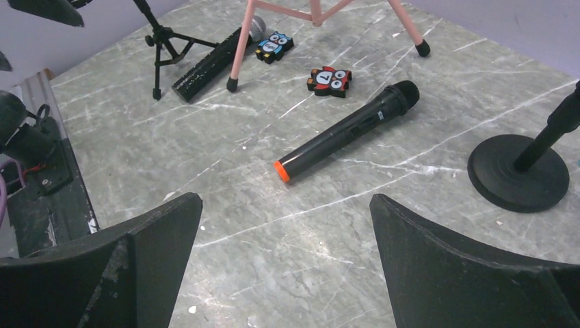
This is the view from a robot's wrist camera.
Q1. How far ahead, along the approach direction, is the round-base mic stand located at (518, 173) from the gripper fingers (centimeters)? Reply in plain English.
A1. About 14.6 cm along the axis.

Q2. How far is the round-base mic stand located at (518, 173) displaced sideways from the gripper fingers (centimeters)? Reply in plain English.
A2. About 28.5 cm to the right, I think.

